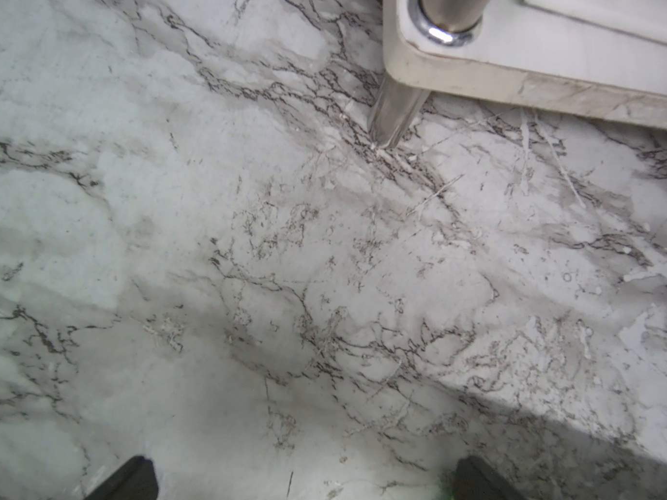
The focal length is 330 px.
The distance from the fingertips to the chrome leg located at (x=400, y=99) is 15.4 cm.
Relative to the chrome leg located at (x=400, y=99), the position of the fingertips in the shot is lower.
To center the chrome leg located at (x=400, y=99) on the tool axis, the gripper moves 4.8 cm to the right and 9.3 cm up.
